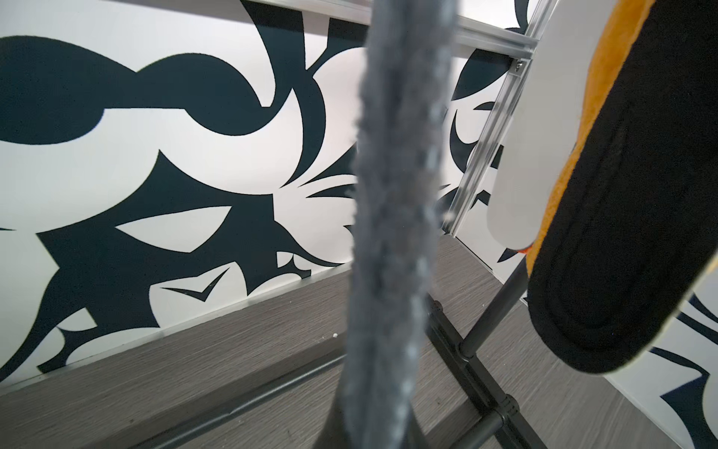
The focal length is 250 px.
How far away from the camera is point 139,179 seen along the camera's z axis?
0.27 metres

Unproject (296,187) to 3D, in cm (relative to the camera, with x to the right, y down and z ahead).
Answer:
(-10.7, -4.2, 38.7)

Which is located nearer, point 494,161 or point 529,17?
point 529,17

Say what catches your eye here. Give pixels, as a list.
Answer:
- fuzzy dark grey insole [396,193]

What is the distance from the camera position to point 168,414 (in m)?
0.29

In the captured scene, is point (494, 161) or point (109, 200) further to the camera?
point (494, 161)

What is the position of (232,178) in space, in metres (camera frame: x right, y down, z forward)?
(-0.174, -0.046, 0.326)

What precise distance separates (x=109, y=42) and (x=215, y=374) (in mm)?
357

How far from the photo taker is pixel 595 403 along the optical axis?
400 mm

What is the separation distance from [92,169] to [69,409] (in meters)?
0.26

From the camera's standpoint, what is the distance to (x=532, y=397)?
1.277 ft

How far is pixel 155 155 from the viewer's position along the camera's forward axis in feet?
0.88

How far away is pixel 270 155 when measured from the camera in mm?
338

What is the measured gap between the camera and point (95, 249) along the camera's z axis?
0.28 metres

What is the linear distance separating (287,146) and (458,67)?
321 mm

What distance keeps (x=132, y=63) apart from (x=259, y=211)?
0.652ft

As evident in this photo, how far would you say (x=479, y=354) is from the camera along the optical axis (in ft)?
1.40

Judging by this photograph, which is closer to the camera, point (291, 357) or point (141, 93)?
point (141, 93)
